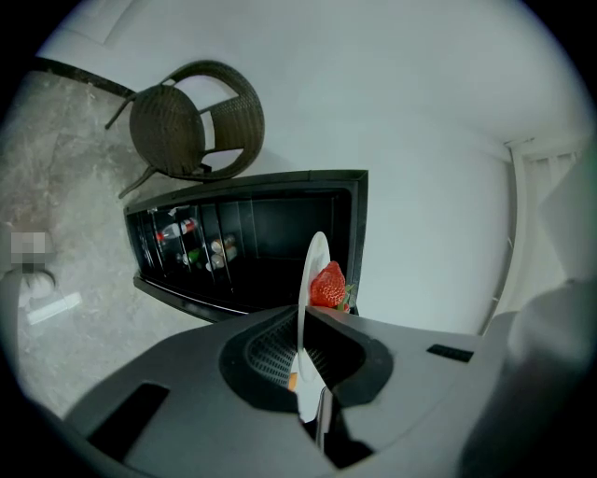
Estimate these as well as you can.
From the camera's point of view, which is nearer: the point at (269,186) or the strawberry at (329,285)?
The strawberry at (329,285).

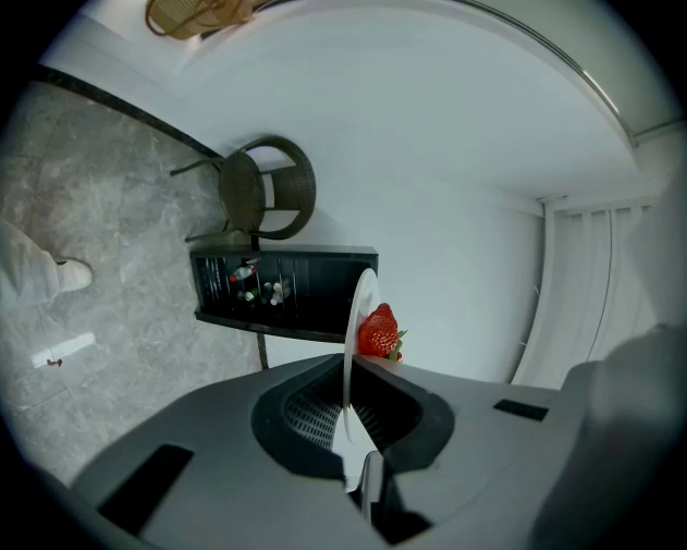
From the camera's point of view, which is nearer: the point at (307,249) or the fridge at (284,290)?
The point at (307,249).

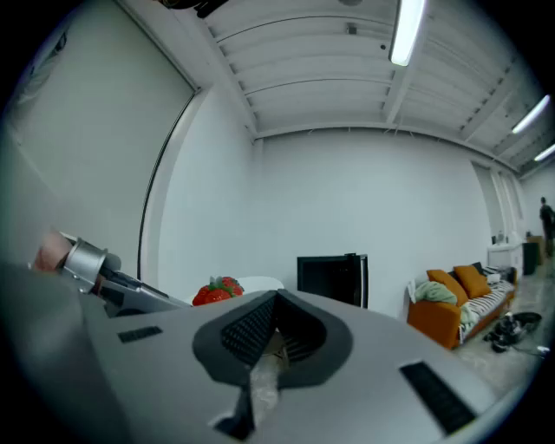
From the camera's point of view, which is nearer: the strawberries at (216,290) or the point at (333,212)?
The strawberries at (216,290).

